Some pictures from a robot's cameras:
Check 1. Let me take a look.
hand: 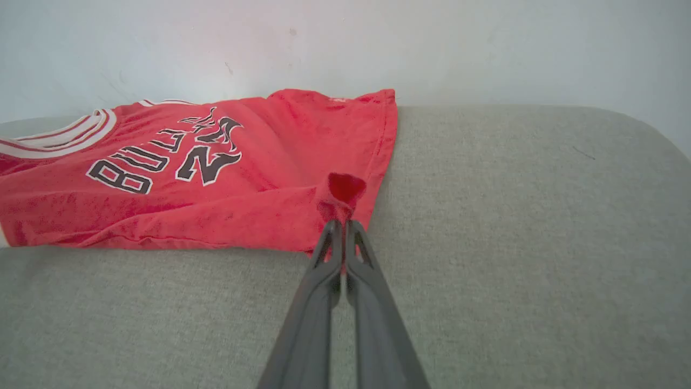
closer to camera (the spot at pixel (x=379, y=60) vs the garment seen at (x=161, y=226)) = garment seen at (x=161, y=226)
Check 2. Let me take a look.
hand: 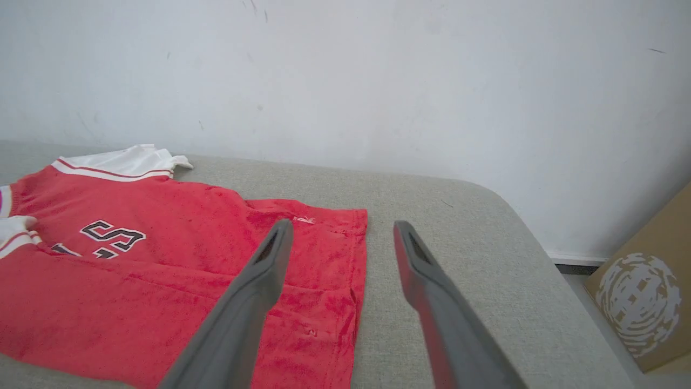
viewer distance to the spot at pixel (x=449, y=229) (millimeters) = 337
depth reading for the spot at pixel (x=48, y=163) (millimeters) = 380
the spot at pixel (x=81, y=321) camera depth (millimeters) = 200
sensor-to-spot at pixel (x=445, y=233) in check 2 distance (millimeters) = 330
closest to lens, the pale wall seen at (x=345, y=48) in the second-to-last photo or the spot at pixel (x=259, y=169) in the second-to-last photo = spot at pixel (x=259, y=169) in the second-to-last photo
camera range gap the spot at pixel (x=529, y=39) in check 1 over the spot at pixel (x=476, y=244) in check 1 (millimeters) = 152
